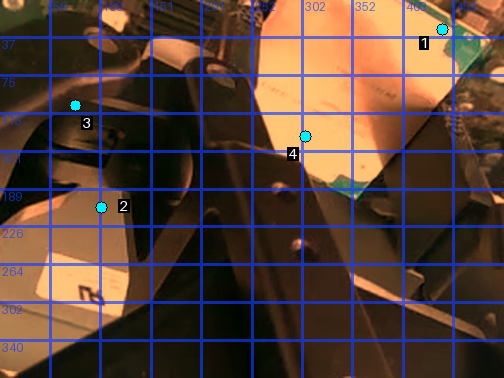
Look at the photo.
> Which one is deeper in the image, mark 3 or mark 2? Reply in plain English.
Looking at mark 2 and mark 3, the one further back is mark 2.
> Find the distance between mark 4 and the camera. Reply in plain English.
Seen from the camera, mark 4 lies at a depth of 159mm.
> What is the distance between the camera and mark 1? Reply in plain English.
The camera is separated from mark 1 by 142mm.
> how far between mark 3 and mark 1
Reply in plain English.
The vector from mark 3 to mark 1 has a length of 82mm.
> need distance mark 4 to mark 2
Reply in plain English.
The 3D distance between mark 4 and mark 2 comes to 99mm.
